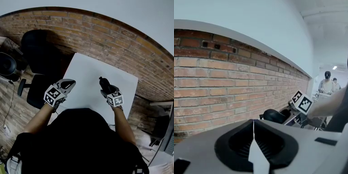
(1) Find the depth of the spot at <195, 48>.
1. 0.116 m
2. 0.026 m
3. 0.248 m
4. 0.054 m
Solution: 3
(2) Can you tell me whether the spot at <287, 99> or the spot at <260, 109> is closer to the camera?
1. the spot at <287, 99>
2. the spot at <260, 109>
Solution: 2
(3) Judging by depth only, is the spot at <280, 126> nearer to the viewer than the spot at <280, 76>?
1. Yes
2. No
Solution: 1
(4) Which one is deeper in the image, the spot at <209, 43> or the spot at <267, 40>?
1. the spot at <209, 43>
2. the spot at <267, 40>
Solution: 2
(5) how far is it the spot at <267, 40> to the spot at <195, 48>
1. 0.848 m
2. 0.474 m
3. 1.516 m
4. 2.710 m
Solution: 2
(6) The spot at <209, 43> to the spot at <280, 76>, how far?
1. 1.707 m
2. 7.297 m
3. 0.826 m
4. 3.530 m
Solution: 3
